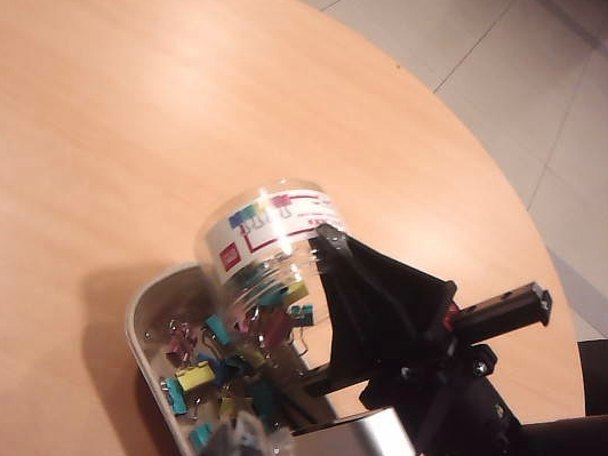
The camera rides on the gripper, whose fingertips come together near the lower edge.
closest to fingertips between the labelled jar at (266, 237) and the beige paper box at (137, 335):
The labelled jar.
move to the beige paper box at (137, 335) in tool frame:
Left: 9.4 cm, down: 16.1 cm, forward: 21.8 cm.
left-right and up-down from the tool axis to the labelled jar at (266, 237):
Left: 0.1 cm, down: 6.6 cm.
